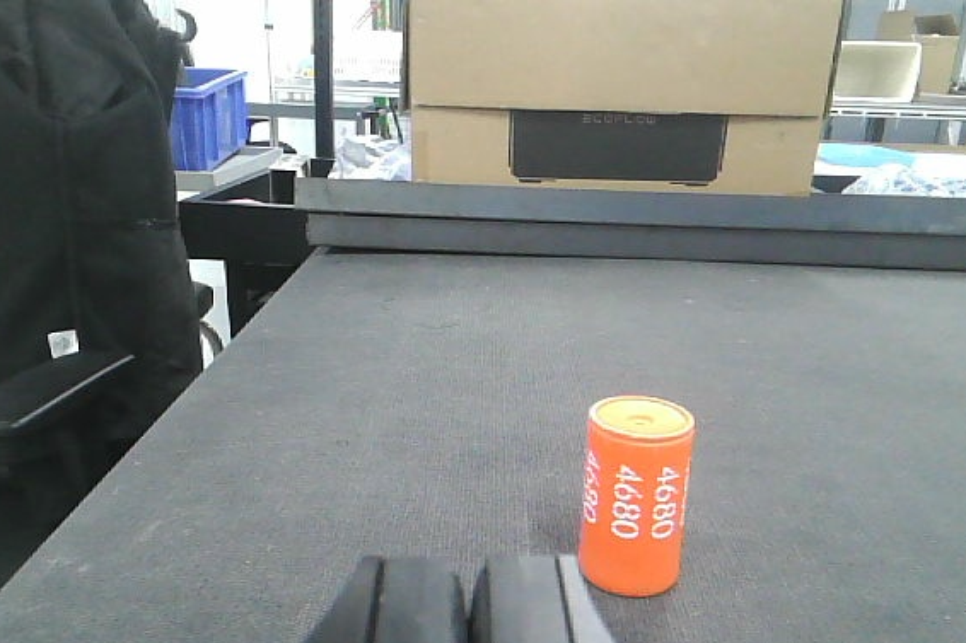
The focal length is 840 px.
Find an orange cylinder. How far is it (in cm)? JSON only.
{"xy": [635, 493], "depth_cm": 35.3}
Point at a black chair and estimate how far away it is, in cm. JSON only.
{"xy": [43, 393], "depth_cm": 81.3}
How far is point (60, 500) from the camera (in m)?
0.994
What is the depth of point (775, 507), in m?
0.451
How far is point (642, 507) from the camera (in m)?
0.354
